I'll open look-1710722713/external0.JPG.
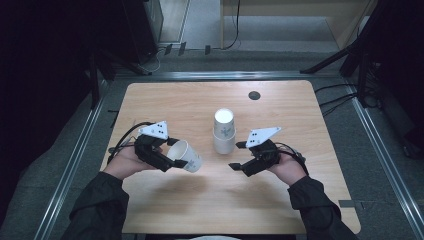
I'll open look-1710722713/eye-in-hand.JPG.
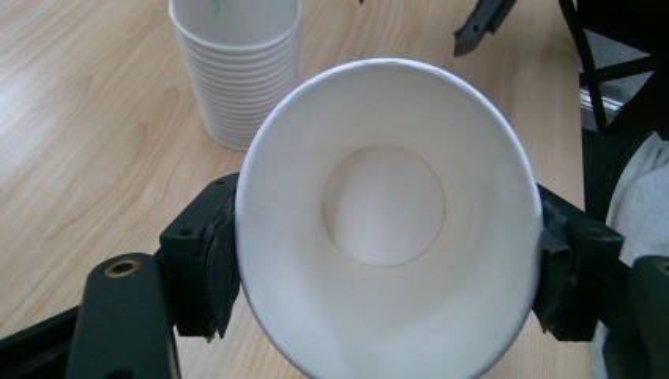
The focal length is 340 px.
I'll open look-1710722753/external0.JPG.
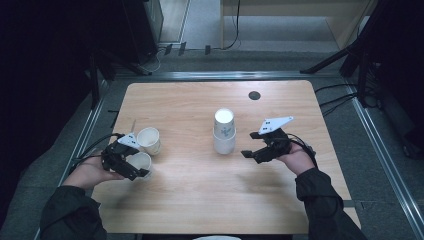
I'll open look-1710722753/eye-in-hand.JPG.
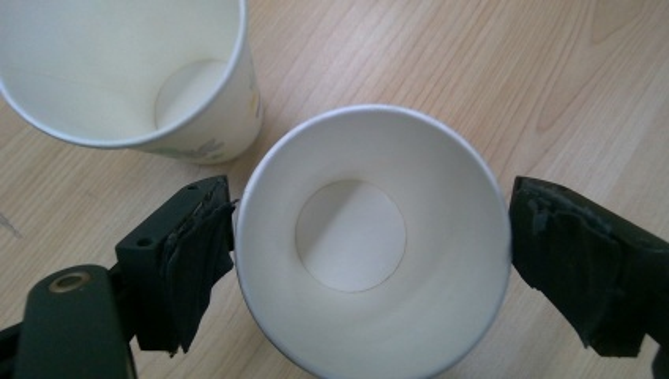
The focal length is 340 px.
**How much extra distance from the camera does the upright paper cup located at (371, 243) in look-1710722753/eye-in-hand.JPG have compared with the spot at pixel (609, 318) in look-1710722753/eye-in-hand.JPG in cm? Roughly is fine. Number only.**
8

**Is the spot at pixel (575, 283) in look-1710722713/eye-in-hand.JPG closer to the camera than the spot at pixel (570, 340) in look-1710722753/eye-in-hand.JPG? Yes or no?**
yes

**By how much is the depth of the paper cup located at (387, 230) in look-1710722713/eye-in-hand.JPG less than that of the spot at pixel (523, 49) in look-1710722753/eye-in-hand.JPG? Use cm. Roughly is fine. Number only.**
5

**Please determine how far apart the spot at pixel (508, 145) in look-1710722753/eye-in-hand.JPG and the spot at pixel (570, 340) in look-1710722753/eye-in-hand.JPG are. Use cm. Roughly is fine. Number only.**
10

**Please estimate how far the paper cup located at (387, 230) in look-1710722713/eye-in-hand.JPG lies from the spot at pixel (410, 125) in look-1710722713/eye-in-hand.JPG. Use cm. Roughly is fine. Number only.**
4

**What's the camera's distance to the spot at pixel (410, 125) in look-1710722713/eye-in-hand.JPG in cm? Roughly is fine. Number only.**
10

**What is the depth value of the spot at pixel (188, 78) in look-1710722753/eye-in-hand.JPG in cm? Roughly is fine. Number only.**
17

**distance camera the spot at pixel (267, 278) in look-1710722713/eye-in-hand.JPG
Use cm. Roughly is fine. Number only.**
9

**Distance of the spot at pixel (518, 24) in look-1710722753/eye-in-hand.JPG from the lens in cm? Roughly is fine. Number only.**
18

